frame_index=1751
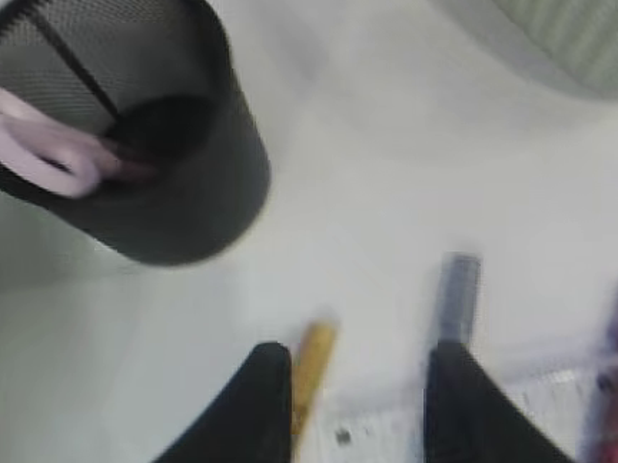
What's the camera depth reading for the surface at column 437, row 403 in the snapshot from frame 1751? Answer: Approximately 11 cm
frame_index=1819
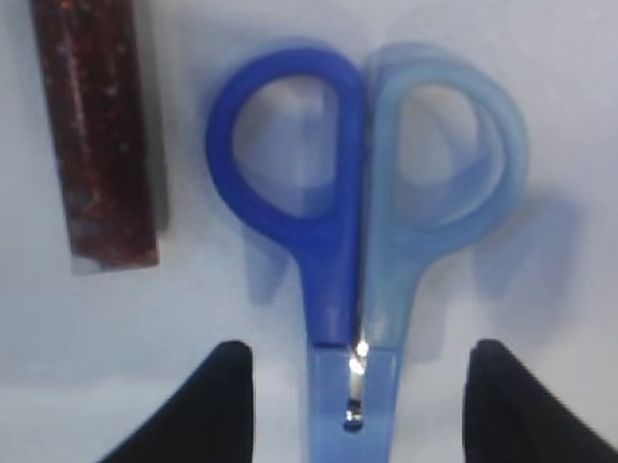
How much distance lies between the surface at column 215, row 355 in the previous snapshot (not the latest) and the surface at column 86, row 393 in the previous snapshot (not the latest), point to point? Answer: Approximately 5 cm
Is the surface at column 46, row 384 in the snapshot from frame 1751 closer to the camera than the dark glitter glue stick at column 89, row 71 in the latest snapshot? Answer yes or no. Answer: No
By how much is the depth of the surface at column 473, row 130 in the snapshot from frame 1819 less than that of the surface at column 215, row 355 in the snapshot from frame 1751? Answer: 17 cm
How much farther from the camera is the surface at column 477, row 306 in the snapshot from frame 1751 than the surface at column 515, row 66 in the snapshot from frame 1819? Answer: 17 cm
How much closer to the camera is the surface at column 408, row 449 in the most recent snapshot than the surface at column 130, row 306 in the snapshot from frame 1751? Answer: 15 cm
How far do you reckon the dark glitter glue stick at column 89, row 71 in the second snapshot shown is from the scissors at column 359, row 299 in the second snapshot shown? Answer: Approximately 6 cm
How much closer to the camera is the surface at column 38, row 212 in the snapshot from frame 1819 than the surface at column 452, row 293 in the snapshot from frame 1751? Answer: 16 cm
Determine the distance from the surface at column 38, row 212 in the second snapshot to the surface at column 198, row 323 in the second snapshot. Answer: Approximately 4 cm
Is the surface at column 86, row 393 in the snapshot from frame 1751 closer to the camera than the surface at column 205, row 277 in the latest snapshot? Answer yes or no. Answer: No
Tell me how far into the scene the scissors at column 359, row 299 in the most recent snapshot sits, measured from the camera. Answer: Approximately 13 cm
